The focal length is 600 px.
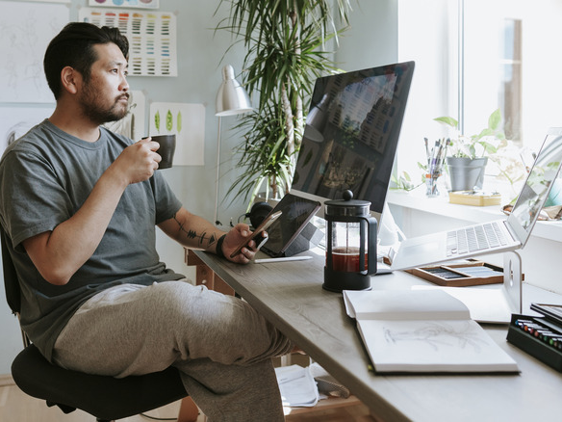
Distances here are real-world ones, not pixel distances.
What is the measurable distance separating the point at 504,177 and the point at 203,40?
166cm

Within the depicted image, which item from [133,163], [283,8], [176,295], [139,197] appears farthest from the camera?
[283,8]

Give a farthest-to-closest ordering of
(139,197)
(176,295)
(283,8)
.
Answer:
(283,8) > (139,197) > (176,295)

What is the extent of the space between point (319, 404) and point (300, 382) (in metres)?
0.15

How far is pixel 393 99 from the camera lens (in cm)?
134

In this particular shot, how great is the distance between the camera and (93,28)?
170 centimetres

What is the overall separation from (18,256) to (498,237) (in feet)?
3.73

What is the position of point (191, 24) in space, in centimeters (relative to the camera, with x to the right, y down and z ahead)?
(-47, -97, 308)

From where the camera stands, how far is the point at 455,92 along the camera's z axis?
2702 millimetres

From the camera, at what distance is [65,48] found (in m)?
1.67

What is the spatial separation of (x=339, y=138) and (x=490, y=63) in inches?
50.6

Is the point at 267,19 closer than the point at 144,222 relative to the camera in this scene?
No

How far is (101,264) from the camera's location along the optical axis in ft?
5.07

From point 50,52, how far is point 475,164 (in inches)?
62.8

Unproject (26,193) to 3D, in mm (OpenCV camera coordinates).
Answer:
(-600, -42, 1380)

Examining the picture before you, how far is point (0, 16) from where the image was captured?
8.98 ft

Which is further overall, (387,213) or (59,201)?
(387,213)

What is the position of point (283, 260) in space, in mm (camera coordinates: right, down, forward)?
(6, 132, 1589)

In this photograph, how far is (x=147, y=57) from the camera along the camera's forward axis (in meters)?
3.00

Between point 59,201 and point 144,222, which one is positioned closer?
point 59,201

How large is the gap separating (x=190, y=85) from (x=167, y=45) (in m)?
0.23

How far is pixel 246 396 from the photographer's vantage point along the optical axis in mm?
1247

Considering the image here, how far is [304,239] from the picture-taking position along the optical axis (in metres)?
1.72
